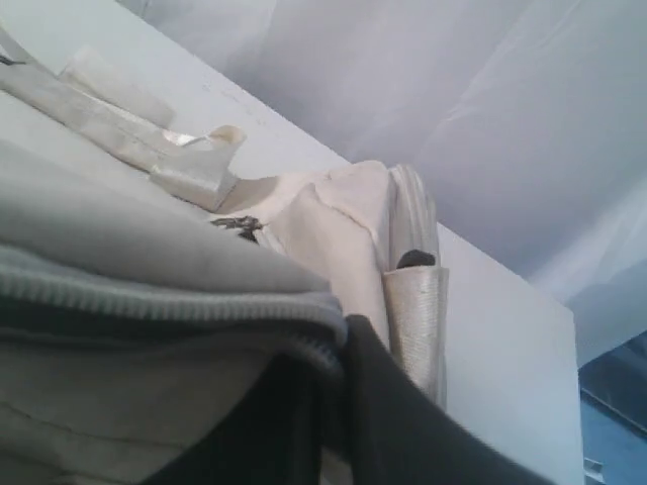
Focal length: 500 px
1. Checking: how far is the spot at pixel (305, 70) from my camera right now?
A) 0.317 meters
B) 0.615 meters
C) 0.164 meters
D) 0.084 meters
B)
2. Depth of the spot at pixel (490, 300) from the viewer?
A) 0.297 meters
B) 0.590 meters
B)
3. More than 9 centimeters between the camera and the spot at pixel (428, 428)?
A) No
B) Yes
A)
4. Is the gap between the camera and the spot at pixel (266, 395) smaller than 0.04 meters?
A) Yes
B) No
B)
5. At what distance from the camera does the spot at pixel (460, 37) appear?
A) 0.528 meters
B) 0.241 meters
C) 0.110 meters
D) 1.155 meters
A)
